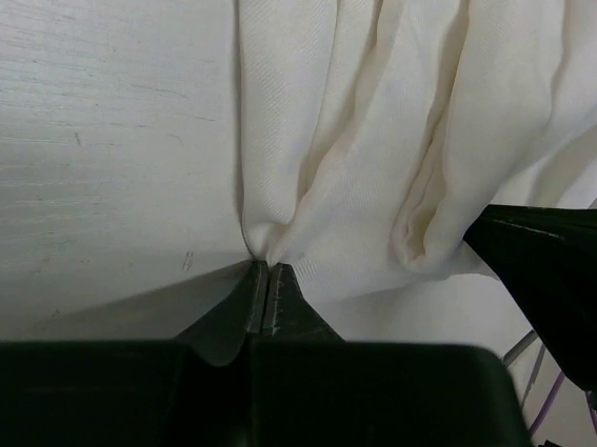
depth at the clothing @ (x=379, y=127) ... 157 millimeters
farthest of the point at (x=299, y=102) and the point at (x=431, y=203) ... The point at (x=431, y=203)
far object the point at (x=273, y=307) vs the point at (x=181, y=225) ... The point at (x=181, y=225)
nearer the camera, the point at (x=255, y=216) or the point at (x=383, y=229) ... The point at (x=255, y=216)
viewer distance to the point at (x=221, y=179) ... 127 millimeters
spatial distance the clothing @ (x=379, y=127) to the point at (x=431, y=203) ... 48 millimeters
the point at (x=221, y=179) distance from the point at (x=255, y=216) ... 18 millimeters
